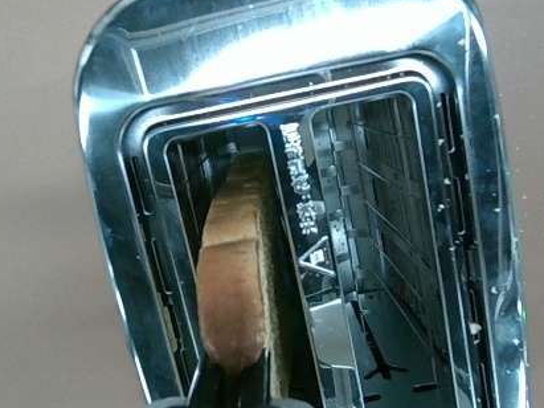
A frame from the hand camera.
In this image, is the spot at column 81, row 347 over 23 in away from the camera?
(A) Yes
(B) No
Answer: B
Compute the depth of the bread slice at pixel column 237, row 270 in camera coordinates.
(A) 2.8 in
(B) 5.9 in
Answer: B
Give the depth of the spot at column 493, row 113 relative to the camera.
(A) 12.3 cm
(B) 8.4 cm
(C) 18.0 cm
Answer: C
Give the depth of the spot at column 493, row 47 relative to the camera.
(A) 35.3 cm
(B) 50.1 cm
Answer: A
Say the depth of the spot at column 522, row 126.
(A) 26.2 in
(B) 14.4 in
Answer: B
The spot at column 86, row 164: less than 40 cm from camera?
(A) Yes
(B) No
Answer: A
